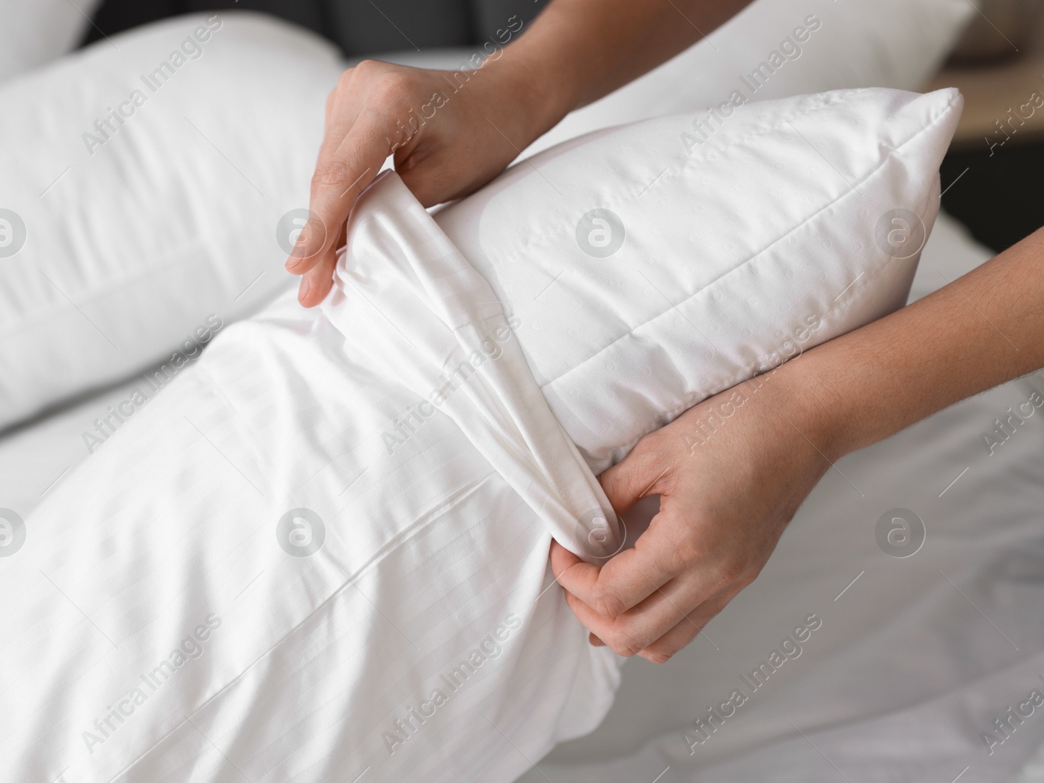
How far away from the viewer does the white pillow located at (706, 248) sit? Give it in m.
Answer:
About 0.575m.
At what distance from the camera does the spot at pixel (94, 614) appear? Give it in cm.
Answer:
About 54.1cm.
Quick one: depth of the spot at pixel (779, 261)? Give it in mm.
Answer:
About 573mm.
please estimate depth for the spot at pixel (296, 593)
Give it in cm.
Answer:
About 54.5cm.
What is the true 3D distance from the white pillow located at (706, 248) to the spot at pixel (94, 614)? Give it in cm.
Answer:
About 40.5cm.
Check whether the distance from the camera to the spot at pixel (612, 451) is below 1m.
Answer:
Yes.
